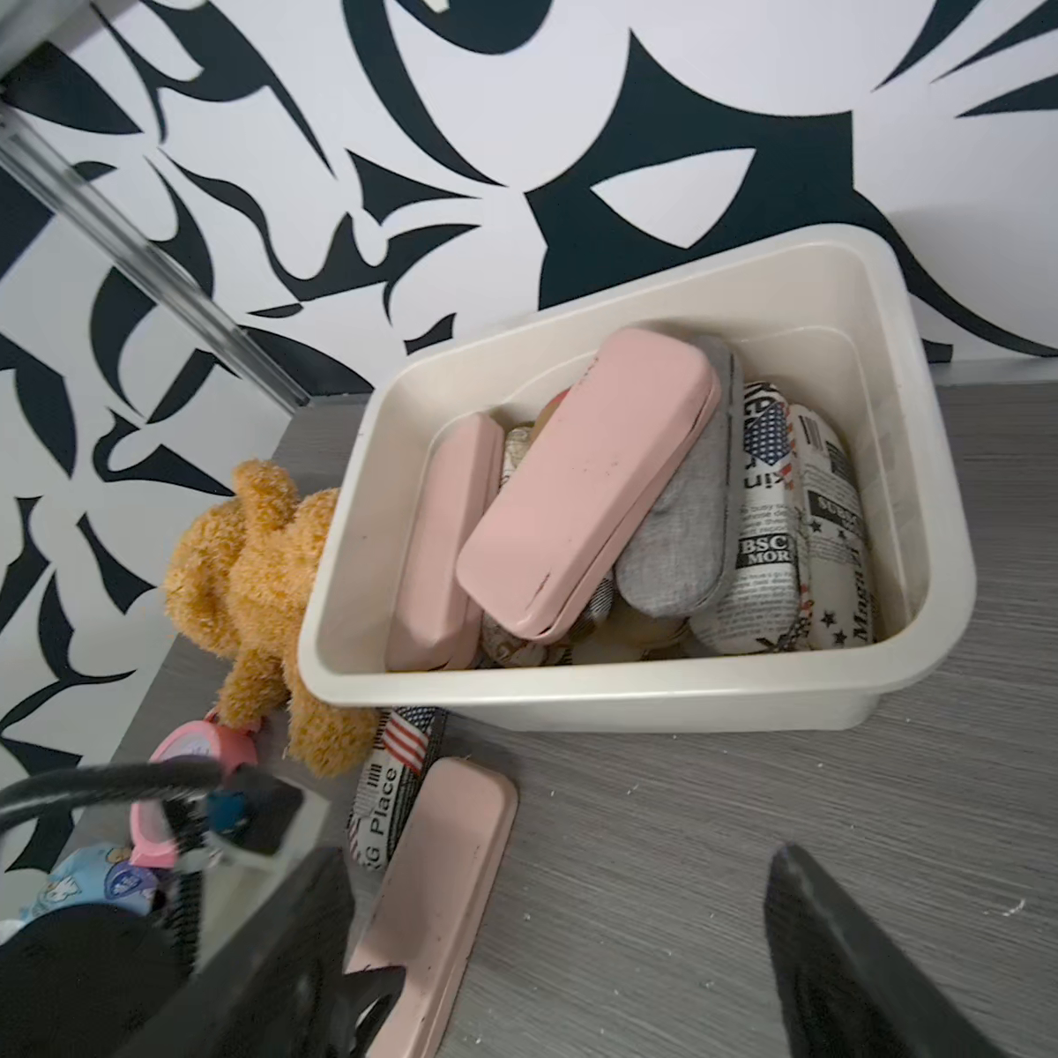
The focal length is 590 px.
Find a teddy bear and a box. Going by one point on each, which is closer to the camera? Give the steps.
Teddy bear: at (247, 556), depth ≈ 53.1 cm
Box: at (805, 299), depth ≈ 33.2 cm
Compare the depths: 33.2 < 53.1
Closer to the camera: box
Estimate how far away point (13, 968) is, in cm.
18.1
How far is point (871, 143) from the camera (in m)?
0.36
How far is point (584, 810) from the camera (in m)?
0.40
